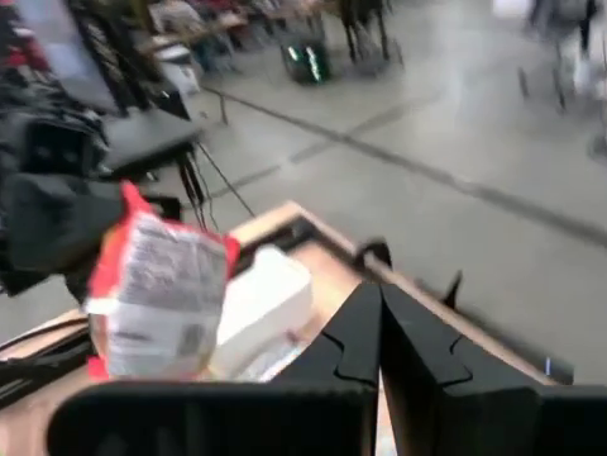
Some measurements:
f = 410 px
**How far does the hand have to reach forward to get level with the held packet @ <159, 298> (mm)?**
113 millimetres

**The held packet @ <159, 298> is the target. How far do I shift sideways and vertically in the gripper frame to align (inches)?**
left 4.6 inches; down 2.5 inches

